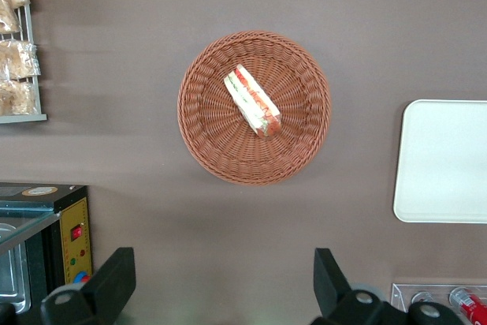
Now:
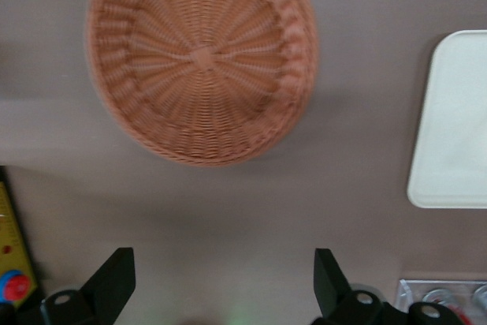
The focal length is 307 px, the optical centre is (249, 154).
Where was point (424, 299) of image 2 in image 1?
[412, 300]
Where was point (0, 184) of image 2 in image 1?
[85, 198]
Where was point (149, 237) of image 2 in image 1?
[194, 246]
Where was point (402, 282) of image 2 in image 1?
[394, 285]
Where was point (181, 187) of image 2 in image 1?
[225, 204]
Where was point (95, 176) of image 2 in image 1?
[159, 195]
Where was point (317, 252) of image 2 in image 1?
on the gripper
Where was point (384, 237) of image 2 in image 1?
[379, 247]
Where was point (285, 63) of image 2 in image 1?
[308, 116]
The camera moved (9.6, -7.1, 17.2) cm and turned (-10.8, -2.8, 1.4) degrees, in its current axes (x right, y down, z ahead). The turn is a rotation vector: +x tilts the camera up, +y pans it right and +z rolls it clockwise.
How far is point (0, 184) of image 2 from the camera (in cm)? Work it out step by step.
Match in image 1: (85, 198)
Lens distortion: small
Corrected for the turn = (85, 198) rotated by (10.8, 2.8, -1.4) degrees = (106, 143)
Disparity in x = 106 - 0 = 106 px
Pixels from centre = 106 - 249 = -143 px
Depth = (focal length · move right - pixels from centre · move ahead) / disparity = (307 · 9.6 - (-143) · 17.2) / 106 = (2947.2 - (-2459.6)) / 106 = 5406.8 / 106 = 51.0 cm
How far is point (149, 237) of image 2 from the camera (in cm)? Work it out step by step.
Match in image 1: (194, 246)
Lens distortion: small
Corrected for the turn = (194, 246) rotated by (10.8, 2.8, -1.4) degrees = (213, 186)
Disparity in x = 213 - 149 = 64 px
Pixels from centre = 213 - 249 = -36 px
Depth = (focal length · move right - pixels from centre · move ahead) / disparity = (307 · 9.6 - (-36) · 17.2) / 64 = (2947.2 - (-619.2)) / 64 = 3566.4 / 64 = 55.7 cm
